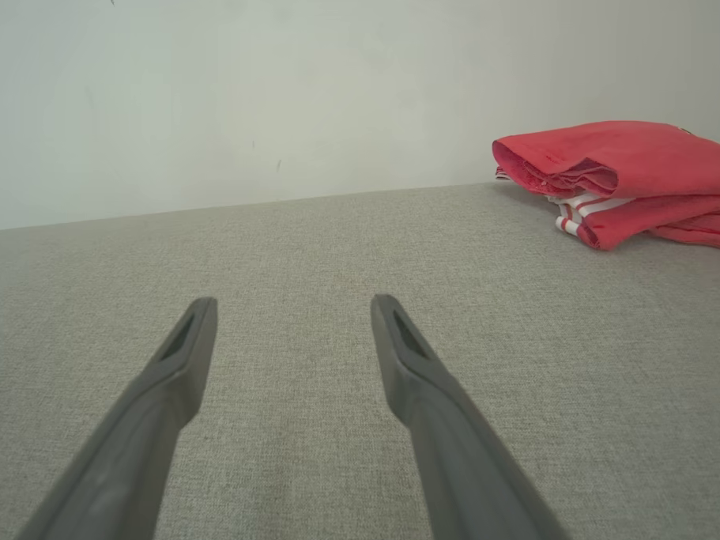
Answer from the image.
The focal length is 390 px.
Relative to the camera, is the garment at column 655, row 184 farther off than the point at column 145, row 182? No.
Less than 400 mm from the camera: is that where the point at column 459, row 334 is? Yes.
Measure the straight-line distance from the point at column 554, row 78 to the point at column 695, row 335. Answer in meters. ~0.463 m.
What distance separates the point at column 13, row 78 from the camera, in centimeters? ~52.9 cm.
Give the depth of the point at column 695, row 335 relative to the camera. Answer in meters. ~0.231 m.
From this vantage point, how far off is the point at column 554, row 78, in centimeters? ~57.8 cm.
